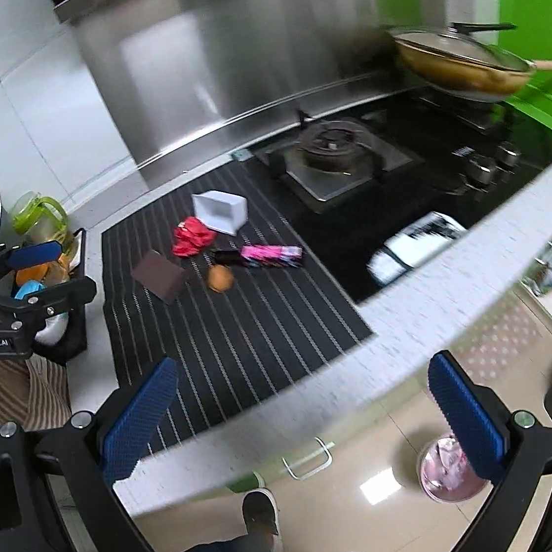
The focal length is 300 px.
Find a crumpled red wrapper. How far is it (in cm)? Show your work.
Pixel: (192, 238)
Endpoints: (178, 224), (201, 252)
Span in pixels = sqrt((201 - 178)^2 + (252 - 224)^2) = 36 px
Real span: about 5.1 cm
Depth = focal length * real span / span in pixels = 300 * 5.1 / 36 = 42.5 cm
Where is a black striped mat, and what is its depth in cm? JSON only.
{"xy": [226, 336], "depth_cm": 34.1}
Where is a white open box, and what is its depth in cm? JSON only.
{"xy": [221, 211], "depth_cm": 42.3}
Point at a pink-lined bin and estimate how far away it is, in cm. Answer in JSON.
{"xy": [449, 470], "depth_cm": 70.1}
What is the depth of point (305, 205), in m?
0.439
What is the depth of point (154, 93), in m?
0.442
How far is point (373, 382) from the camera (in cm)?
28.6
